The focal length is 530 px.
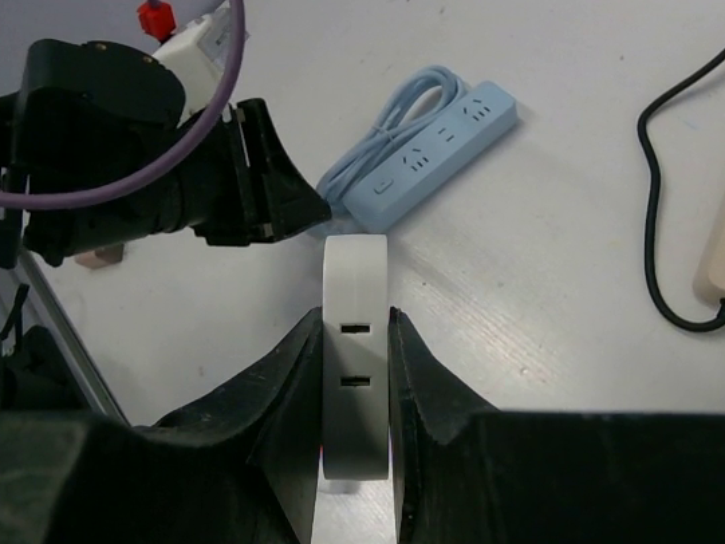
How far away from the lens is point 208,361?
0.498 metres

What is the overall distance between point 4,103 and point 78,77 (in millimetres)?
75

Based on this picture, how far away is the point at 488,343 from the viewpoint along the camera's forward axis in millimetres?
409

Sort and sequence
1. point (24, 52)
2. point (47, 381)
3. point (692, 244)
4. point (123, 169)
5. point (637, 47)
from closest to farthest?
point (123, 169) < point (692, 244) < point (637, 47) < point (47, 381) < point (24, 52)

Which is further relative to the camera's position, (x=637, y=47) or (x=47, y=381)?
(x=47, y=381)

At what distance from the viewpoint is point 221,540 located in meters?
0.064

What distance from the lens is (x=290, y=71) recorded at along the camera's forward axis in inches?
23.77

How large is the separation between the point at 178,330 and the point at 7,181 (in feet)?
0.933

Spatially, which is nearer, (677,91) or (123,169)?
(123,169)

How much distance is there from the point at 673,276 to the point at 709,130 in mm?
129

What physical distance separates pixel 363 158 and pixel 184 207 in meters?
0.200

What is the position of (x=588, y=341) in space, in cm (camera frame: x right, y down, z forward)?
(16.6, 5.1, 38.3)

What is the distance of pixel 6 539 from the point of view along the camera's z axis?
32 mm

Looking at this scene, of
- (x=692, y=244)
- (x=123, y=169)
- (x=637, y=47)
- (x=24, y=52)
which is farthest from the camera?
(x=24, y=52)

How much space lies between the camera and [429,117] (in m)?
0.487

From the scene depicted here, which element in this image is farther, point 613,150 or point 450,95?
point 450,95

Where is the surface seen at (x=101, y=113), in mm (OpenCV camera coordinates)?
(-119, -72, 239)

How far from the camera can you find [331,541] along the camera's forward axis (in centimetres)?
39.9

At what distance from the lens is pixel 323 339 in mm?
131

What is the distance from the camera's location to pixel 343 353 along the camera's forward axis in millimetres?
130

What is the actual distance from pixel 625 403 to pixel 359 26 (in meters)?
0.475

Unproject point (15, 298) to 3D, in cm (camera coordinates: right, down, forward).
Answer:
(-39.6, 3.0, 60.7)

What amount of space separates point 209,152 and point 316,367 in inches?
9.79
